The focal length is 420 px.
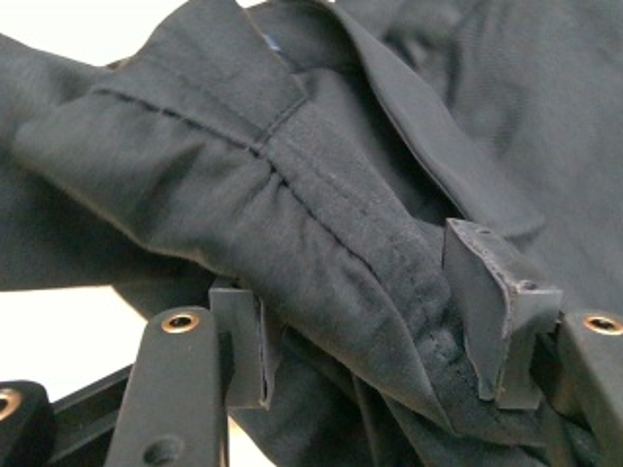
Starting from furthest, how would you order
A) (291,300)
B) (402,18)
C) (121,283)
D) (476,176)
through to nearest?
(402,18)
(476,176)
(121,283)
(291,300)

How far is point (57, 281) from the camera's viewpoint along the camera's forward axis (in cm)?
12.2

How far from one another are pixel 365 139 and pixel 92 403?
0.493 ft

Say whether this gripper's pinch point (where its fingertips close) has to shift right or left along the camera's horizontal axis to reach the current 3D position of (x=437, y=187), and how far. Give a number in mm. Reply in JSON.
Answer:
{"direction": "right", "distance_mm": 39}

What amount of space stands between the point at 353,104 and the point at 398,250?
11.6cm

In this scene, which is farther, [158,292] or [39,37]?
[39,37]

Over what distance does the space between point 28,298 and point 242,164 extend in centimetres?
10.7

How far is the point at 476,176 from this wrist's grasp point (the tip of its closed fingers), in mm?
95

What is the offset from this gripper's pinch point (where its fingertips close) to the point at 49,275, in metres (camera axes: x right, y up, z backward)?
(-0.088, -0.005, -0.008)

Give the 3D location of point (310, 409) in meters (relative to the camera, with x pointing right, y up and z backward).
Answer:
(0.000, -0.049, -0.116)

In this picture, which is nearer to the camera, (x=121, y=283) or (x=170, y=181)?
(x=170, y=181)

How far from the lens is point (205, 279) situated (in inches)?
5.29

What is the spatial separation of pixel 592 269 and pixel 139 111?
185 mm

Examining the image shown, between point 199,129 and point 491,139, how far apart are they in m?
0.151

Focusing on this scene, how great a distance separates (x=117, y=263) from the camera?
124 millimetres

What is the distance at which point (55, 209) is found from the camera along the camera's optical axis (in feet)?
0.373

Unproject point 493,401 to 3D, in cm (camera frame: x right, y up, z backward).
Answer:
(3.5, -3.3, -8.0)

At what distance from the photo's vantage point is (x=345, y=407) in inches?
4.58

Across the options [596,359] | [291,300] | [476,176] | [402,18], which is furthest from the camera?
[402,18]

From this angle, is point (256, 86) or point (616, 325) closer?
point (616, 325)

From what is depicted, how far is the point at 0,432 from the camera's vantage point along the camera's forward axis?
0.170 ft

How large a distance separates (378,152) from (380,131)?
11 millimetres

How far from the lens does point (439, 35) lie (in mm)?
209

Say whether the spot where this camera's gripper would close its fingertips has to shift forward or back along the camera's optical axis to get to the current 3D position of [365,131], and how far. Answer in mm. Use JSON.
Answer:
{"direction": "forward", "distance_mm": 74}

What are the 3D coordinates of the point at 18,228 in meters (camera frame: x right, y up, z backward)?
(-0.077, 0.001, -0.113)

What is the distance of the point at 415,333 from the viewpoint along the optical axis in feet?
0.281

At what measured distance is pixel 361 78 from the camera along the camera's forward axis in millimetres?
194
